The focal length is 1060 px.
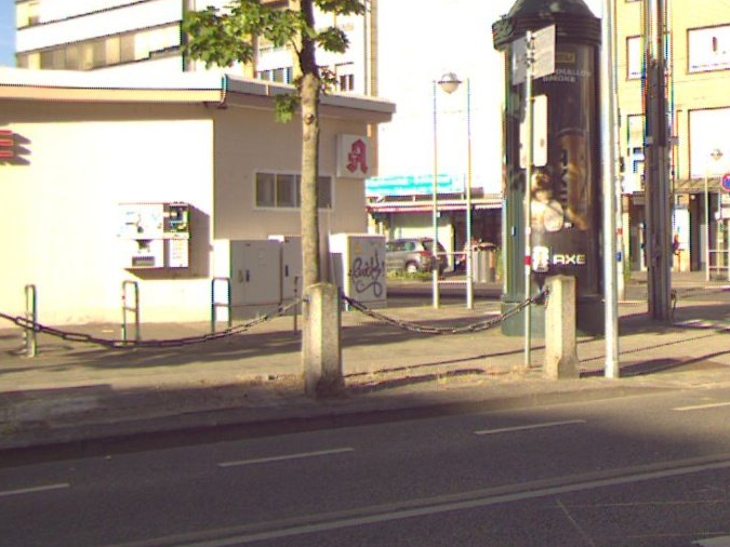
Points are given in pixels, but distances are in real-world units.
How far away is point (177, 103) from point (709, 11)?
28.1m

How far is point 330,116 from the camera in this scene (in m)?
20.7

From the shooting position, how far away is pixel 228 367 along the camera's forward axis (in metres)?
12.1

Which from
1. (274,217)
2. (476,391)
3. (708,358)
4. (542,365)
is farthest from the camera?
(274,217)

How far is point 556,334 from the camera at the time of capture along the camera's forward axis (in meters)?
10.8

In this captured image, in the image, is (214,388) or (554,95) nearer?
(214,388)

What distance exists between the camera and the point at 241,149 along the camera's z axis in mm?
19086

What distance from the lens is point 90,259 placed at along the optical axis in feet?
60.6

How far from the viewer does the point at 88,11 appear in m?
66.9

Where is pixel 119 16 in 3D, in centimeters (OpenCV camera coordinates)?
(-1433, -1468, 6501)

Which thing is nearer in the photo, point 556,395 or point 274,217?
point 556,395

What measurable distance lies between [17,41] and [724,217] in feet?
163

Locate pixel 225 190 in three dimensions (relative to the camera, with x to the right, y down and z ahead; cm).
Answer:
(-233, -138, 1879)

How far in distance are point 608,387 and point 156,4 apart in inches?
2217

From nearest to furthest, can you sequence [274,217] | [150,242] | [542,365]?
[542,365]
[150,242]
[274,217]

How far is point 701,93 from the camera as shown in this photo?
40373 mm

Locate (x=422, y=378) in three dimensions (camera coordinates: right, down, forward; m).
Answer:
(0.60, 1.00, 10.69)

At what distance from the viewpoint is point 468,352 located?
12692 millimetres

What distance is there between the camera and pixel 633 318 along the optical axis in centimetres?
1668

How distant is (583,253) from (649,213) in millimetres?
2839

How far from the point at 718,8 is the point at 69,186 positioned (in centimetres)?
2954

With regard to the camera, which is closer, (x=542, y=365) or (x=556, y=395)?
(x=556, y=395)

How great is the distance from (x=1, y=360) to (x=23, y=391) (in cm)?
283
